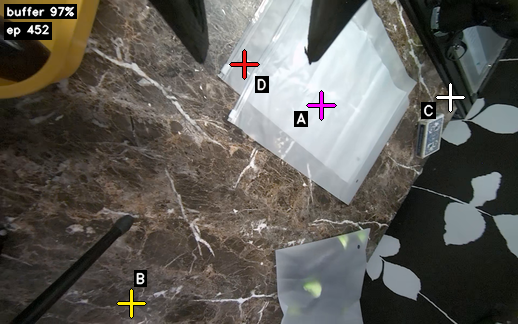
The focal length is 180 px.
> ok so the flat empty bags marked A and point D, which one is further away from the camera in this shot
The flat empty bags marked A
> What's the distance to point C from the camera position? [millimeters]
452 mm
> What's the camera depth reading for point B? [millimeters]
284 mm
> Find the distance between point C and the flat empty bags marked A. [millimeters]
393 mm
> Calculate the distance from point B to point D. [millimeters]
380 mm
